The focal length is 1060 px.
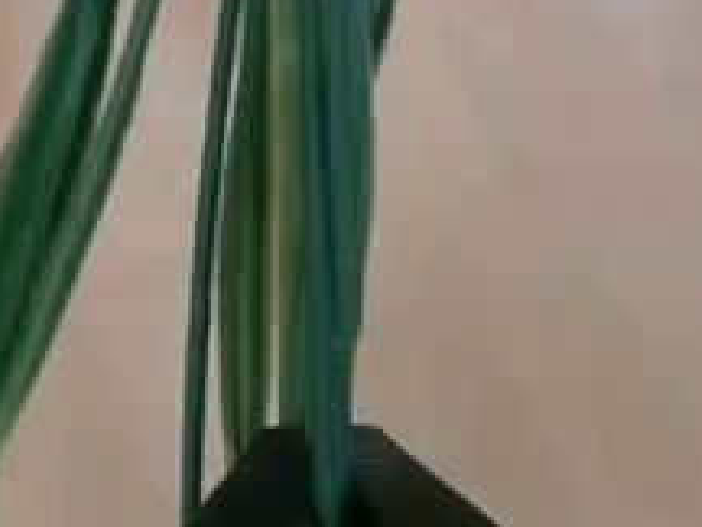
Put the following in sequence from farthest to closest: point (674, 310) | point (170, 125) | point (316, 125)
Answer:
point (170, 125) → point (674, 310) → point (316, 125)

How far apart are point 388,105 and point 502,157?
2.4cm

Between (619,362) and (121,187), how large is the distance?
0.342ft

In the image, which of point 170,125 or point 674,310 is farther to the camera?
point 170,125

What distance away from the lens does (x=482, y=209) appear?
20.1 centimetres

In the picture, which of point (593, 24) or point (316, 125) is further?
point (593, 24)

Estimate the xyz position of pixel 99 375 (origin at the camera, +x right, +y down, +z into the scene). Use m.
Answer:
(-0.054, 0.024, 0.217)

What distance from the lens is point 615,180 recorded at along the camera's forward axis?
0.196m

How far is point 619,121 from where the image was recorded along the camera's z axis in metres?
0.197

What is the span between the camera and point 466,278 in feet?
0.659

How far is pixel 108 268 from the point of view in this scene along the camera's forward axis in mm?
219

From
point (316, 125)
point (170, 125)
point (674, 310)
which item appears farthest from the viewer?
point (170, 125)

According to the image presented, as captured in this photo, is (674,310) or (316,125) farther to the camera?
(674,310)

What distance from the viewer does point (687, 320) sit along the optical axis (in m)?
0.192

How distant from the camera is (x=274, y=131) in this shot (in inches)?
4.47

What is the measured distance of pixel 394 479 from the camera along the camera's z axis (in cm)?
9.0

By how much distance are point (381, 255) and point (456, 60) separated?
0.129 ft

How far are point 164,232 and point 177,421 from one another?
0.039 metres

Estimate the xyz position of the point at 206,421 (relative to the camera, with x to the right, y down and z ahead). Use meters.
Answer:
(-0.030, 0.032, 0.210)

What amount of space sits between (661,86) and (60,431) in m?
0.136

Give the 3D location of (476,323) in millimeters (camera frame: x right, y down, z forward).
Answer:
(22, 11, 200)

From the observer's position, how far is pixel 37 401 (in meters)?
0.220
